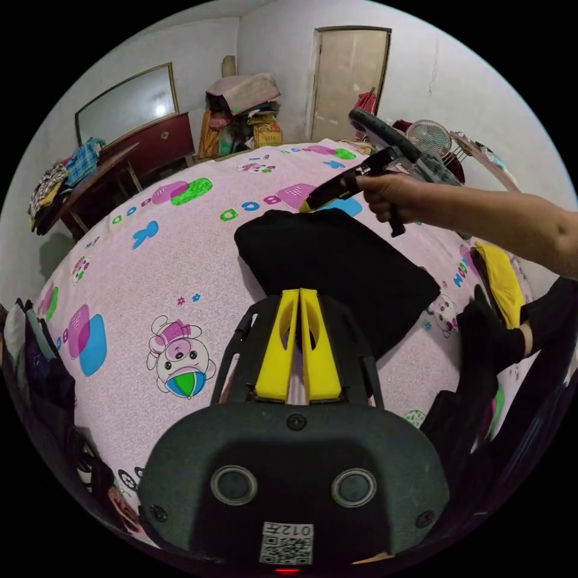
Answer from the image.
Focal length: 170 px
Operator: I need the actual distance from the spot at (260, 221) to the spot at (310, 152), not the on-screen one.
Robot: 0.697 meters
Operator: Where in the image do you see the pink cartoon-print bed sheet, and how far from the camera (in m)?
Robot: (180, 253), 0.345 meters
